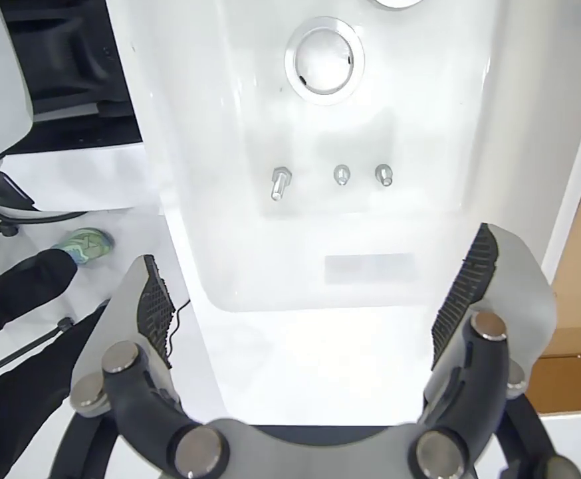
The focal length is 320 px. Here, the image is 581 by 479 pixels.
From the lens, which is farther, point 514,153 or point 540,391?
point 540,391

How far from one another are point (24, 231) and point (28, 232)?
13mm

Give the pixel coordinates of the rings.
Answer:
(324, 60)

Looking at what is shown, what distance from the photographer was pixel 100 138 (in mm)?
541

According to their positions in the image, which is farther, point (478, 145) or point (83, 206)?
point (83, 206)

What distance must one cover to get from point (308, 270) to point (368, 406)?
226 mm

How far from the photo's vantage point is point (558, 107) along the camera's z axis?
15.1 centimetres

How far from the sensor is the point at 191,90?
0.211 metres

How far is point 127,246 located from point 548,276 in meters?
1.267

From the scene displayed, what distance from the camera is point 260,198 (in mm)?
262

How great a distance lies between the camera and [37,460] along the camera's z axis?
7.602ft

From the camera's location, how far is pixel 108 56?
1.626 feet

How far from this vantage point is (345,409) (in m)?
0.404

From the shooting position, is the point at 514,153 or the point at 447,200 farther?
the point at 447,200

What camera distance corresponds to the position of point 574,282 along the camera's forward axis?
26.7cm

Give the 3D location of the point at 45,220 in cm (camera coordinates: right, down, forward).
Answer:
(-81.5, -6.1, 112.9)

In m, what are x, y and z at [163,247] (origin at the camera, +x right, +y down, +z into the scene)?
(-0.451, 0.030, 1.180)

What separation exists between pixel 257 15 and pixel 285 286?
0.702 feet
